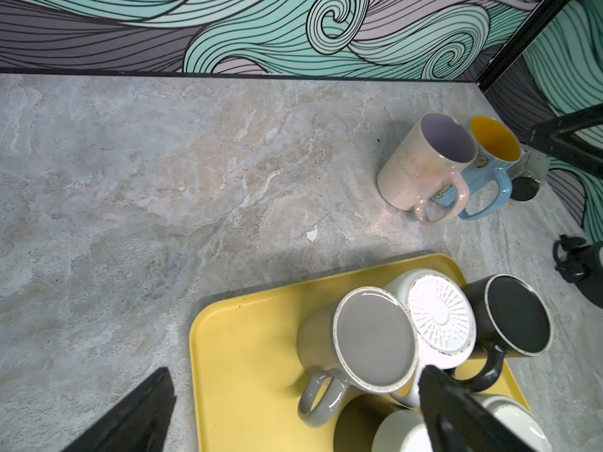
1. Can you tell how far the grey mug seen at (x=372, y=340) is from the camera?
Somewhere near 8 inches.
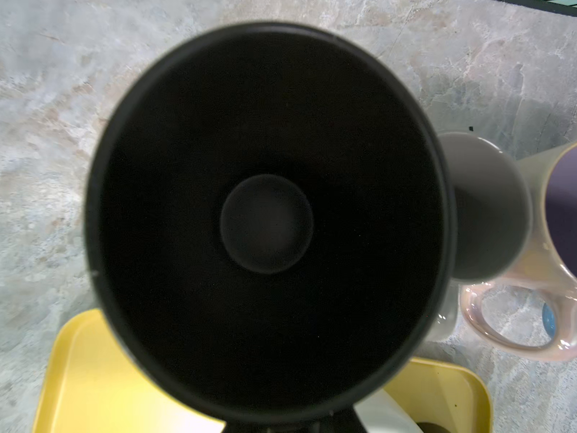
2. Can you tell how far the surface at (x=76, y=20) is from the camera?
Somewhere near 10 inches.
